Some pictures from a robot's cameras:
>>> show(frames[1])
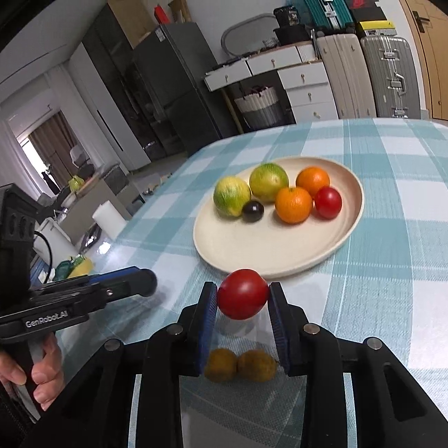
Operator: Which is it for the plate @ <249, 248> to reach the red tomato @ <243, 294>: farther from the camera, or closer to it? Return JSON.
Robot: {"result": "closer"}
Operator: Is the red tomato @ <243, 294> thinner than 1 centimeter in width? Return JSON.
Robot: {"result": false}
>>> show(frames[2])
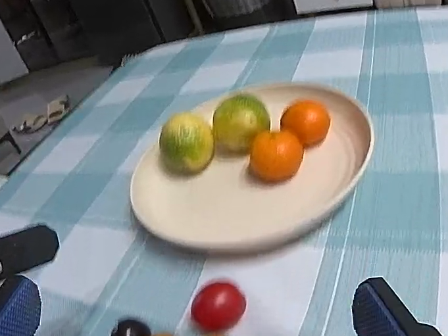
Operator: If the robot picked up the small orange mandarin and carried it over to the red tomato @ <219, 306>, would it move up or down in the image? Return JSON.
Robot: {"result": "down"}
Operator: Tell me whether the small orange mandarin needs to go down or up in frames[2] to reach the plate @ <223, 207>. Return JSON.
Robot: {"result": "down"}
